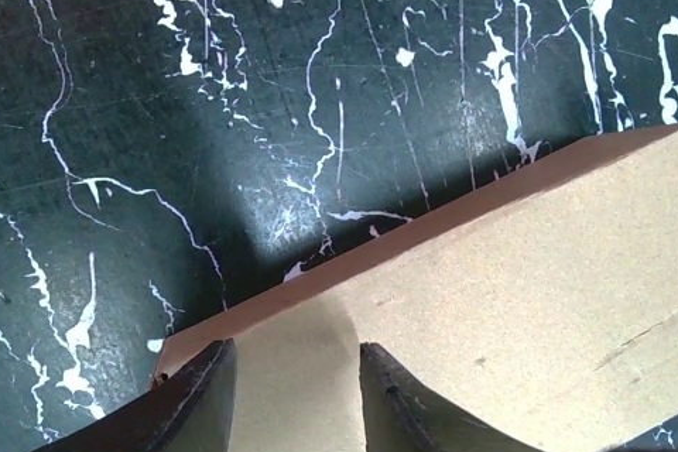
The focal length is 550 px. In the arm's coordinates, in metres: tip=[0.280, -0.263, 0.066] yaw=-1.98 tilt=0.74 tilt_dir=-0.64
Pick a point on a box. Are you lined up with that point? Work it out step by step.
Box: at (569, 300)
Spot straight below the gripper: (291, 350)
Offset right in the image ≈ 0.087 m
Offset up in the image ≈ 0.013 m
Image right, in the arm's axes = (cos(yaw), sin(yaw)) = (cos(-1.98), sin(-1.98)) = (-0.398, -0.917)
Image up, in the arm's axes = (-sin(yaw), cos(yaw)) = (0.917, -0.398)
Move = offset right * image right + offset up * image up = 0.087 * (-0.398, -0.917) + 0.013 * (0.917, -0.398) = (-0.023, -0.085) m
Target = tip + move = (0.280, -0.263) + (-0.023, -0.085) = (0.257, -0.348) m
Length of the move = sqrt((-0.023)^2 + (-0.085)^2) = 0.088 m
Lined up (within 0.02 m)? 0.088 >= 0.02, so no
